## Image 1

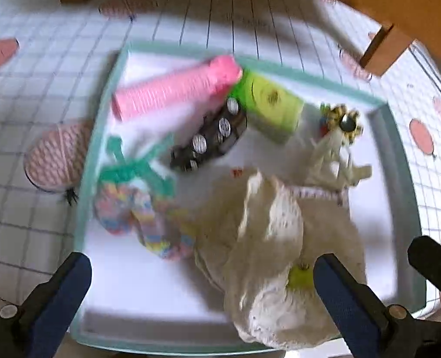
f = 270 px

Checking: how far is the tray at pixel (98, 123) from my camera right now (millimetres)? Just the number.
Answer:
173
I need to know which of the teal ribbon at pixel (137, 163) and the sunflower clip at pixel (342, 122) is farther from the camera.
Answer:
sunflower clip
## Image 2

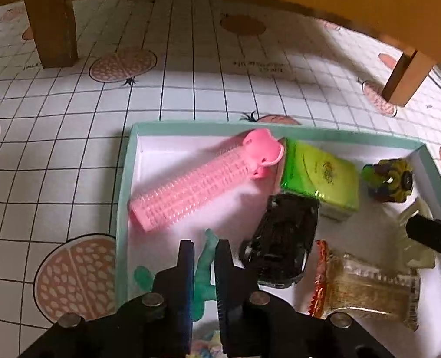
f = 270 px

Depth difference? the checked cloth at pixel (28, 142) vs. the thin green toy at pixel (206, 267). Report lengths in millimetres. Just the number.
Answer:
45
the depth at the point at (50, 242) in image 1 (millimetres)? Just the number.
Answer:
159
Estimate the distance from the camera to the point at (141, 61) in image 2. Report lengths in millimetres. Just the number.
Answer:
261
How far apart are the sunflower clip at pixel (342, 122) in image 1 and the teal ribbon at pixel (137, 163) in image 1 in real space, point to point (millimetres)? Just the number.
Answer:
181
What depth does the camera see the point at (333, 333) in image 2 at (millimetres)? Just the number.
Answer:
64
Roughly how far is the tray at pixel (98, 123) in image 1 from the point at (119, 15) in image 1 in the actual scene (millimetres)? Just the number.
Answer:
184
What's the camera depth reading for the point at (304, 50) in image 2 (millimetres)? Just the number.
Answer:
330
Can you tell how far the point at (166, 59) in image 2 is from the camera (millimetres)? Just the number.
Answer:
268
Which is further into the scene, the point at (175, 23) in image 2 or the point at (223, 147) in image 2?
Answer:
point at (175, 23) in image 2
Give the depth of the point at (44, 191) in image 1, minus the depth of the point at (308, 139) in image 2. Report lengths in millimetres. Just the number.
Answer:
-41
